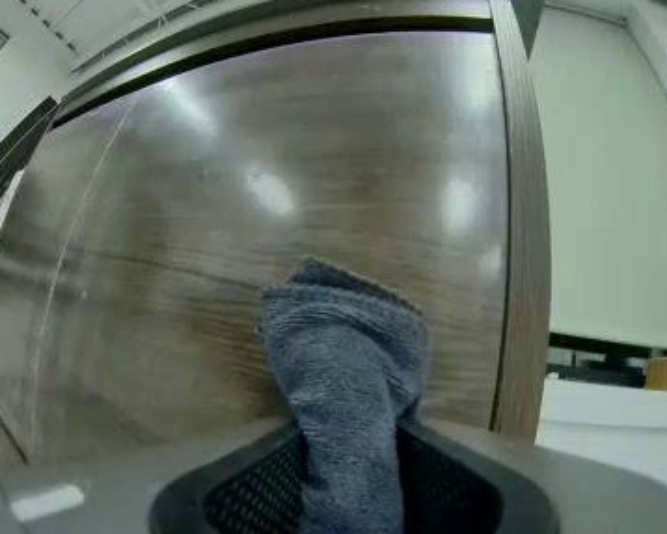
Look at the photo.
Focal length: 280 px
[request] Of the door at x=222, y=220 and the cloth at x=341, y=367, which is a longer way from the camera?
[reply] door
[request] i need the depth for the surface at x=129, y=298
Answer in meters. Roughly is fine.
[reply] 0.17
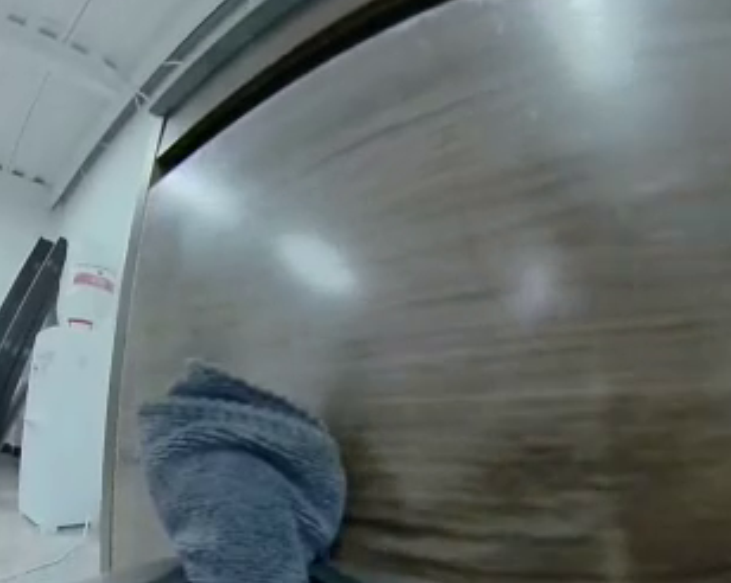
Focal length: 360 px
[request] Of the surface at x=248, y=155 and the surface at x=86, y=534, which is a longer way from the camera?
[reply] surface at x=86, y=534
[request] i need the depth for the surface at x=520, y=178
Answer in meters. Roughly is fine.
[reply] 0.10
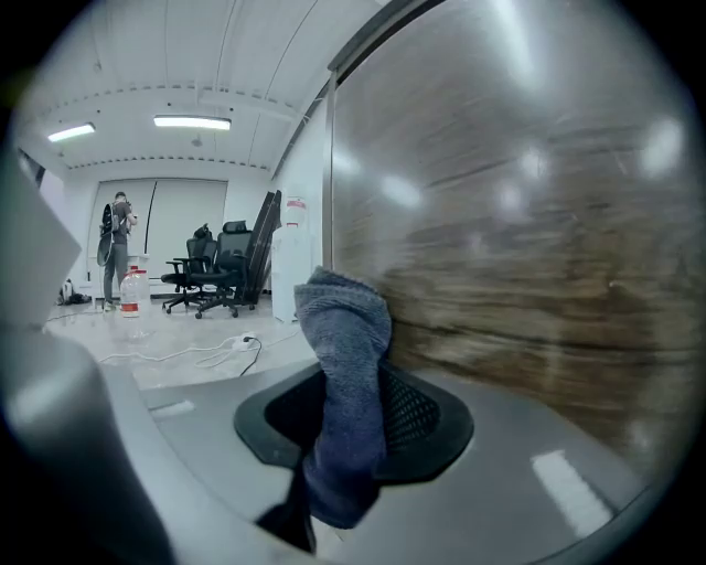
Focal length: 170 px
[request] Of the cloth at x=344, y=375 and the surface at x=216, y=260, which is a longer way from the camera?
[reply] surface at x=216, y=260
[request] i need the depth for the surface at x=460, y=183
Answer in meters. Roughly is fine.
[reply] 0.06
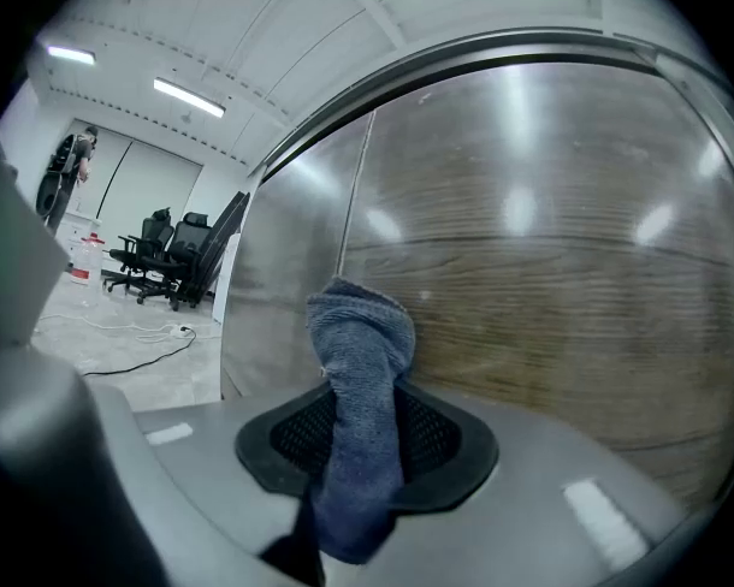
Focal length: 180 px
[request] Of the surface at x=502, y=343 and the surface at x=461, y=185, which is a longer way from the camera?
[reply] surface at x=461, y=185
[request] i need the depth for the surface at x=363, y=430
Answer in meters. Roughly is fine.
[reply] 0.08
